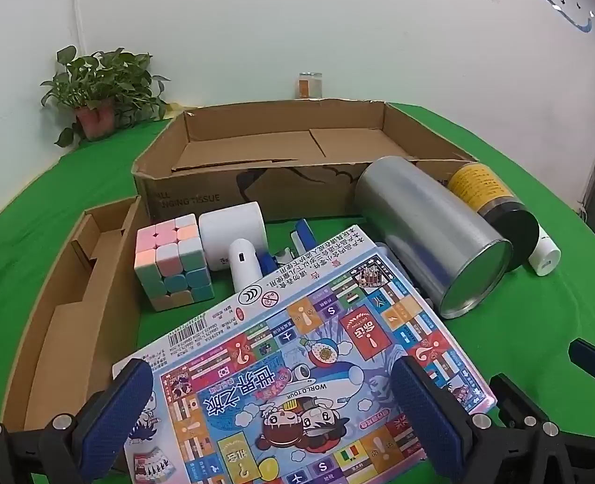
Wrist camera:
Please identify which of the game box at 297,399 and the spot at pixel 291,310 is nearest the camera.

The game box at 297,399.

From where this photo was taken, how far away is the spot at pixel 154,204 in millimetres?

321 millimeters.

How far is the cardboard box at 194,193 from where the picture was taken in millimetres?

315 millimeters.

